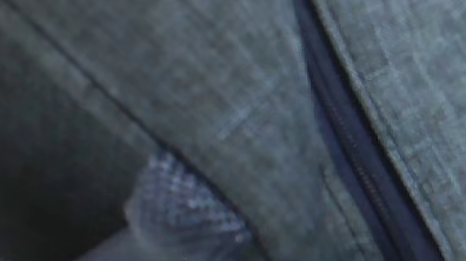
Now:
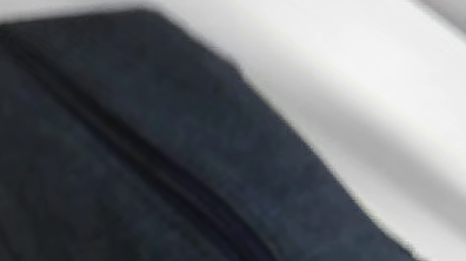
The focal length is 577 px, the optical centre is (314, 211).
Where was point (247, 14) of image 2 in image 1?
out of view
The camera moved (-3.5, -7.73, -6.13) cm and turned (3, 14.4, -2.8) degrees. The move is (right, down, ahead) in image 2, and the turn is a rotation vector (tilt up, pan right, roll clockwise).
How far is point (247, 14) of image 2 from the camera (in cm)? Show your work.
Same point in image 1: out of view, so can't triangulate
Depth ≈ 54.7 cm
